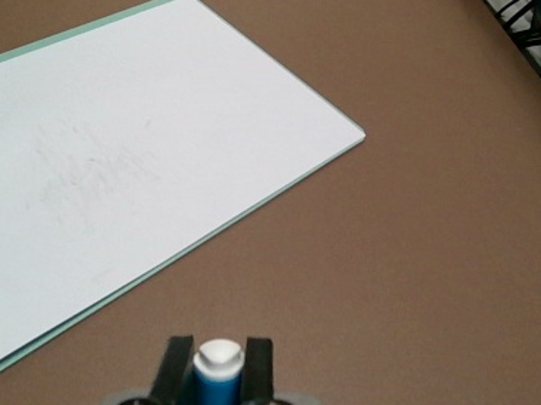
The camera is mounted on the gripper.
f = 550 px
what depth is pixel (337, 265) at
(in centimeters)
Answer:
32.4 centimeters
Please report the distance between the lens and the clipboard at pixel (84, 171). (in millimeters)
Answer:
341 millimeters
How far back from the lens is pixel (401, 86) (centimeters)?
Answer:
43.5 centimeters
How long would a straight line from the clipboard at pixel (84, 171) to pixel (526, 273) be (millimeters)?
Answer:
277 millimeters
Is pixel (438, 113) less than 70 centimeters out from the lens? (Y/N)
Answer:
Y
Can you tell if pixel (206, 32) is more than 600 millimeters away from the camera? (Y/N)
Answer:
N
